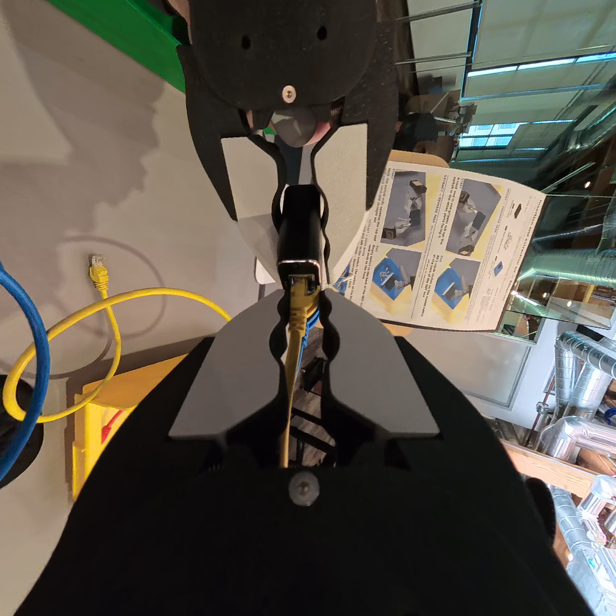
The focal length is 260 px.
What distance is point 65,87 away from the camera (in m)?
0.248

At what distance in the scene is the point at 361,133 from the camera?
12.3 centimetres

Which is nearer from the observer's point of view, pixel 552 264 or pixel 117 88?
pixel 117 88

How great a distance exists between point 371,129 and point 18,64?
318 millimetres

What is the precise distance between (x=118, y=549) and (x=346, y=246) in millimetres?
146

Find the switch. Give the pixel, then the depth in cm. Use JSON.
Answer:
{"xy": [300, 240], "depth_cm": 13.1}

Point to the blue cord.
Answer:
(41, 336)

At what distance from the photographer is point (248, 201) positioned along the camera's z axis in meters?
0.140

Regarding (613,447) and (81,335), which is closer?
(81,335)

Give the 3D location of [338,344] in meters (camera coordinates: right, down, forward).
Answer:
(0.011, 0.013, 0.093)

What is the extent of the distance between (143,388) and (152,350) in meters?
0.091

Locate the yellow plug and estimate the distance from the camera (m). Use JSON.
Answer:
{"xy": [298, 300], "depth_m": 0.129}

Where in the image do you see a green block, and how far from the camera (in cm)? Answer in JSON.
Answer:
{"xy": [133, 33], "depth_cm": 23.7}

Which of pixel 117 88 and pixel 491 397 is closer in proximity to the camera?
pixel 117 88

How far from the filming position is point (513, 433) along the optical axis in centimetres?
359.2

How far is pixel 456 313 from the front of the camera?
20.19 inches

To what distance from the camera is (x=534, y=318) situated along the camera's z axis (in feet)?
11.342

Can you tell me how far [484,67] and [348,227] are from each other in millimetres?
5953

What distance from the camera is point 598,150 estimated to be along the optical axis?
4202 millimetres

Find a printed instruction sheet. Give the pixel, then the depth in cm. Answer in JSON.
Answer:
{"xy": [450, 250], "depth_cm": 47.9}

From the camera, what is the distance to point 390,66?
0.109 metres

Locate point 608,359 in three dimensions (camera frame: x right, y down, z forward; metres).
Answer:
(2.555, 0.435, 2.197)
